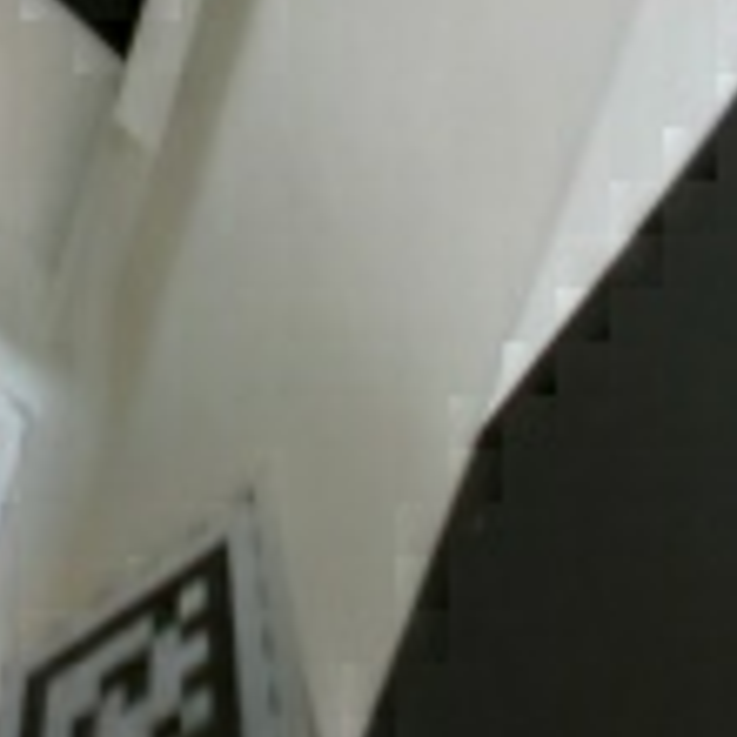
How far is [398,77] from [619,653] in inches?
6.25

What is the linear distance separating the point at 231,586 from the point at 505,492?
0.457 ft

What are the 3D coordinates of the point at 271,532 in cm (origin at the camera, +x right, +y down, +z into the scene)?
(-0.9, 0.8, 9.6)

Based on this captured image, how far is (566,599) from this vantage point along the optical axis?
23.3 cm

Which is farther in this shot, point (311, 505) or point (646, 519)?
point (646, 519)

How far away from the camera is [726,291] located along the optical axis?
22.5 cm

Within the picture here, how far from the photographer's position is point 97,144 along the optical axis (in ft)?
0.61

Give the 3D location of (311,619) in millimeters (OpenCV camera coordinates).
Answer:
(-6, 14, 105)

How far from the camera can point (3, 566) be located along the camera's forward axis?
9.9 centimetres

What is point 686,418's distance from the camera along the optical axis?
9.02 inches

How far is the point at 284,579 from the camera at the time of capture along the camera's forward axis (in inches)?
3.61

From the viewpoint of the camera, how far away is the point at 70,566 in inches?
3.94

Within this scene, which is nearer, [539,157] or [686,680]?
[539,157]

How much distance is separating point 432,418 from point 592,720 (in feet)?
0.49

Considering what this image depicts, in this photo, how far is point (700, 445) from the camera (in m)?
0.23

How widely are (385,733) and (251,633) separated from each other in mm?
148

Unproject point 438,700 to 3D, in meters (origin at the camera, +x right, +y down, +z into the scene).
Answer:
(0.015, 0.040, 0.232)

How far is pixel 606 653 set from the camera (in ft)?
0.78

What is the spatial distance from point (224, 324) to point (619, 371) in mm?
143

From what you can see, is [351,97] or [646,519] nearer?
[351,97]
